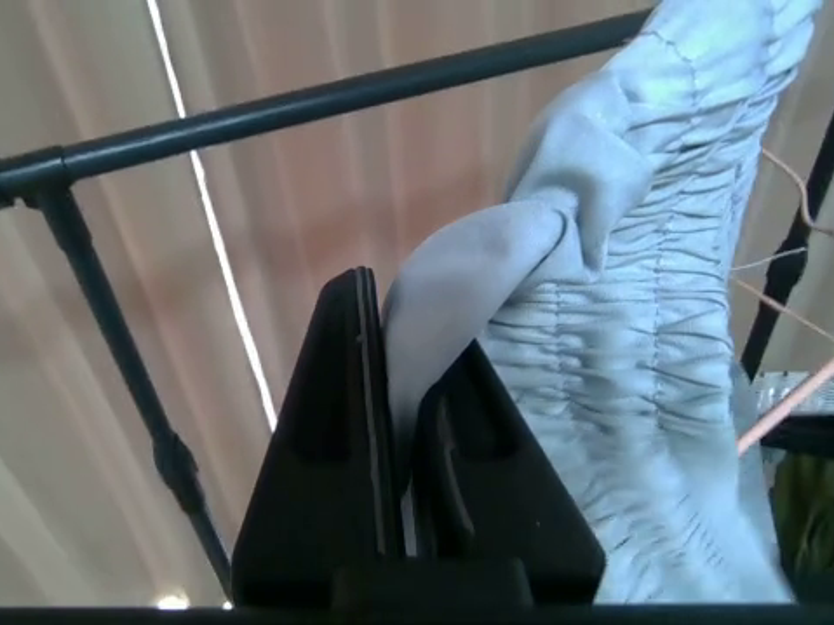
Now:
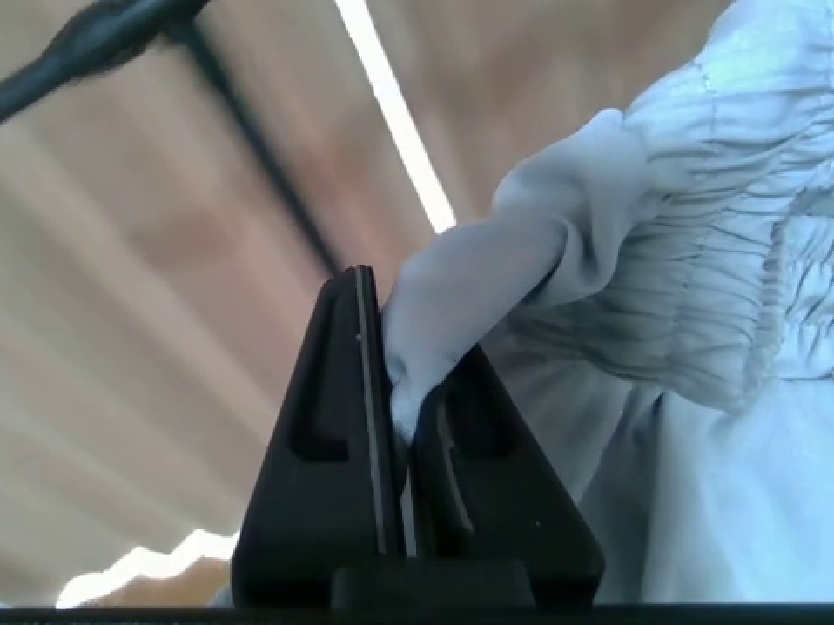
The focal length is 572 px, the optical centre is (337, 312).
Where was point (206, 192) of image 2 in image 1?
[19, 299]
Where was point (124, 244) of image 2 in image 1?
out of view
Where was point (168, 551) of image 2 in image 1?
out of view
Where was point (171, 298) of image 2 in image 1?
out of view
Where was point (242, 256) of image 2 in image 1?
[46, 366]
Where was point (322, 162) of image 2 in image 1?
[147, 289]
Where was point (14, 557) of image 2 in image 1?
out of view
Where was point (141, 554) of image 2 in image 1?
out of view
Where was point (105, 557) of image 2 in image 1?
out of view
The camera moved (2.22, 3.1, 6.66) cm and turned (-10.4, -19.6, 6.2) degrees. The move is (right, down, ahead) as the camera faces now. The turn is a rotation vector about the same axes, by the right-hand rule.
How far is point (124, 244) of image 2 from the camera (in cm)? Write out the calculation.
Match in image 1: out of view, so can't triangulate
Depth ≈ 77.1 cm
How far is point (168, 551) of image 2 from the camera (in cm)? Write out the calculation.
Match in image 1: out of view, so can't triangulate
Depth ≈ 141.8 cm
